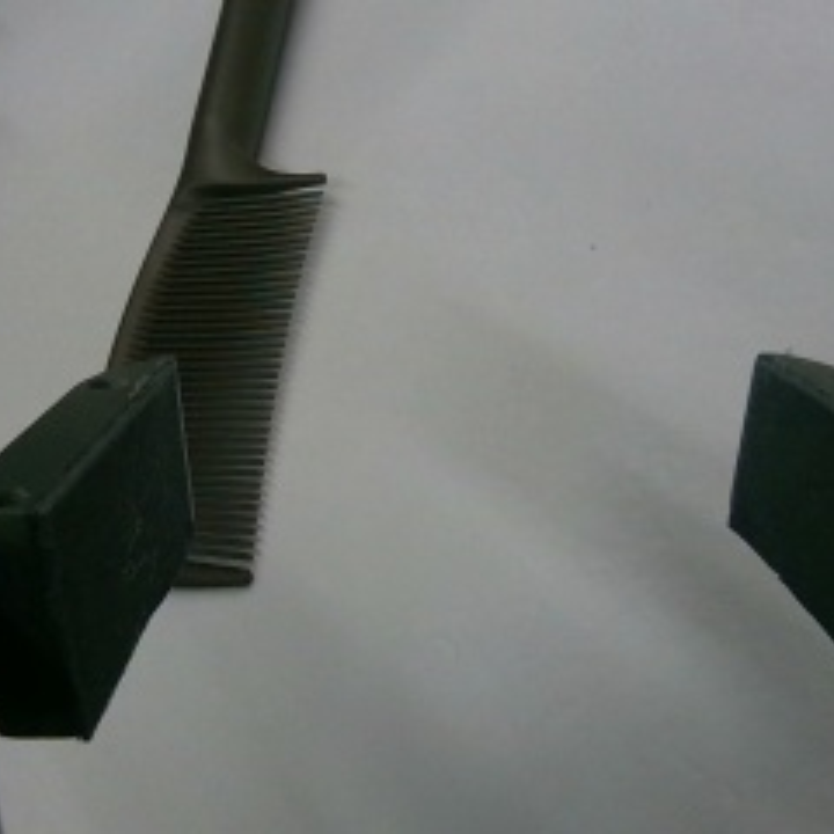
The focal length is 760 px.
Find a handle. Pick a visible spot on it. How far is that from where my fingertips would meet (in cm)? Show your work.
Where the fingertips would meet: at (468, 460), depth: about 11.2 cm
Handle: at (234, 109), depth: about 20.9 cm
Ahead = object depth - fingertip depth = 20.9 - 11.2 = 9.7 cm
Right of the fingertips: about -5.7 cm
Down from the fingertips: about -9.2 cm
Distance = sqrt(ahead^2 + right^2 + down^2) = sqrt(9.7^2 + (-5.7)^2 + (-9.2)^2) = 14.5 cm
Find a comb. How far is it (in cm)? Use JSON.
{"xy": [206, 314], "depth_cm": 18.9}
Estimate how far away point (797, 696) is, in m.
0.117
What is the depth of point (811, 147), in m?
0.152
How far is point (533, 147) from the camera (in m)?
0.179
